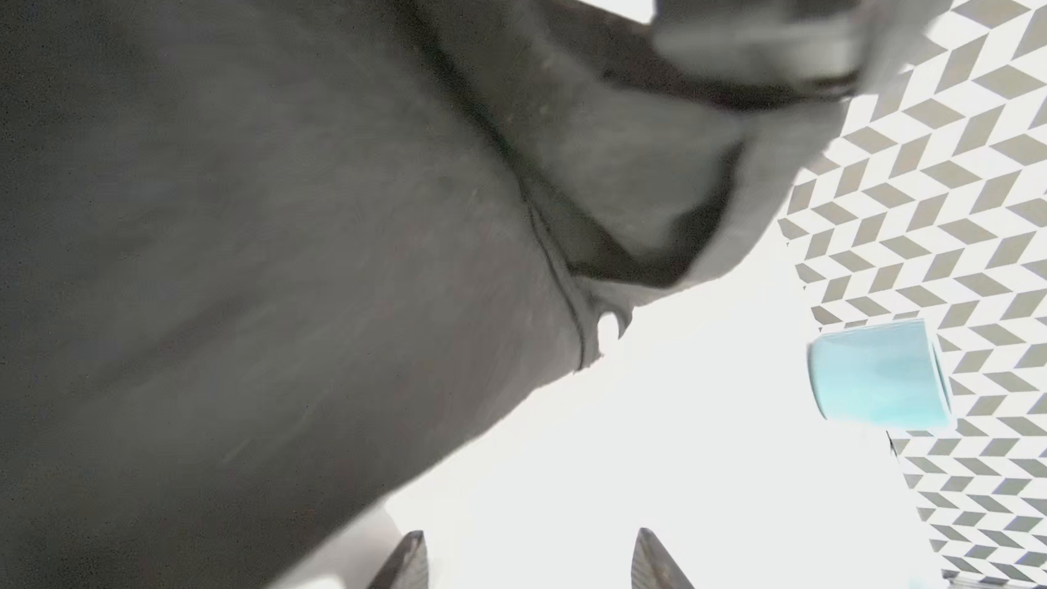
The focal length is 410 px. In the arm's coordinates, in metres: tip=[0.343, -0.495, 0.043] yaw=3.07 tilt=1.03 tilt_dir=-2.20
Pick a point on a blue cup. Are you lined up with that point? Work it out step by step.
Blue cup: pixel (878, 382)
Going straight down, the gripper lands at: (438, 513)
Error right in the image ≈ 0.349 m
Error up in the image ≈ 0.057 m
Image right, in the arm's axes = (cos(yaw), sin(yaw)) = (cos(3.07), sin(3.07)) = (-0.997, 0.072)
Image up, in the arm's axes = (-sin(yaw), cos(yaw)) = (-0.072, -0.997)
Move = error right × image right + error up × image up = 0.349 × (-0.997, 0.072) + 0.057 × (-0.072, -0.997) = (-0.352, -0.032) m
Goal = tip + move = (0.343, -0.495) + (-0.352, -0.032) = (-0.009, -0.527) m
Length of the move = √((-0.352)² + (-0.032)²) = 0.353 m
Lined up (within 0.02 m)? 0.353 ≥ 0.02, so no
